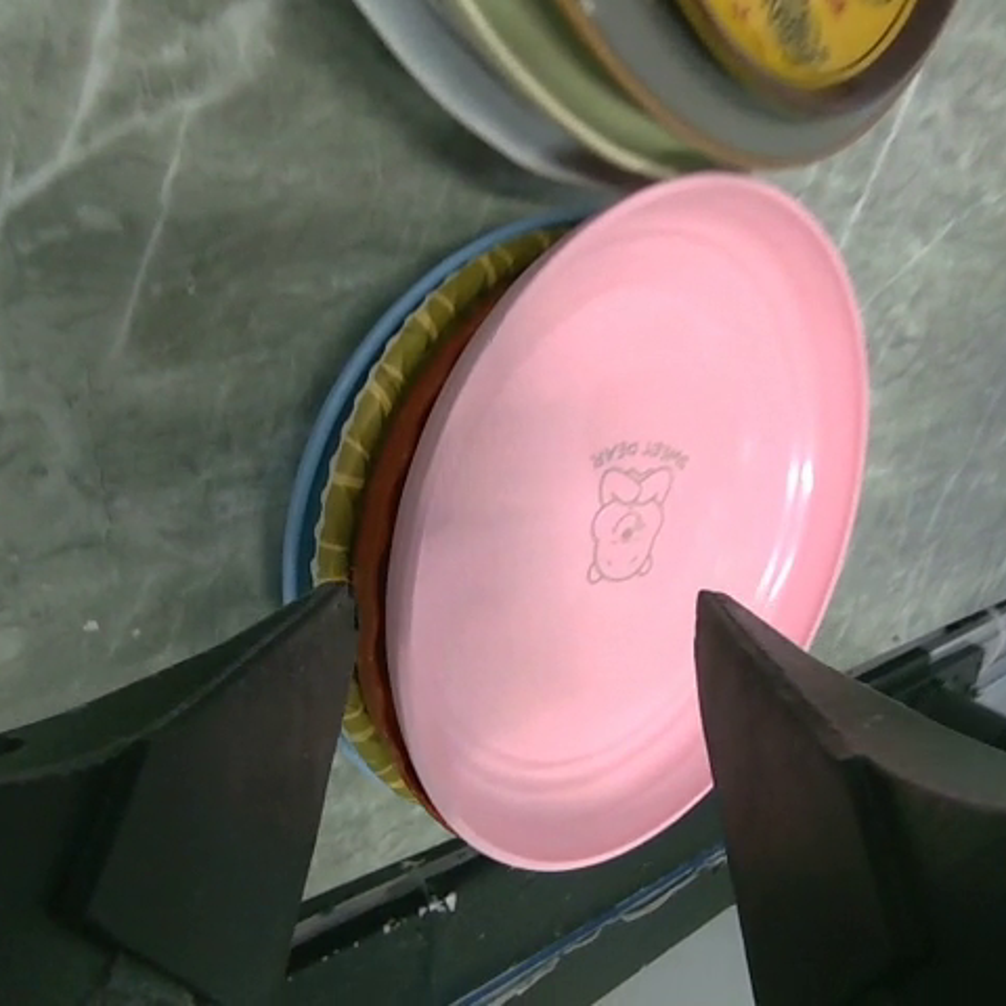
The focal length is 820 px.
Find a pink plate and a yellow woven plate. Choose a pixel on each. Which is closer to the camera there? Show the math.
Pink plate: pixel (646, 439), depth ≈ 24.2 cm
Yellow woven plate: pixel (445, 309), depth ≈ 18.9 cm
Compare the depths: 18.9 < 24.2
Closer to the camera: yellow woven plate
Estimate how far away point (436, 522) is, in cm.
19.2
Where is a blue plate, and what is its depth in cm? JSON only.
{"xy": [304, 501], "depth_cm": 20.4}
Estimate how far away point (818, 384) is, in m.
0.276
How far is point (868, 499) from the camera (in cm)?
45.5
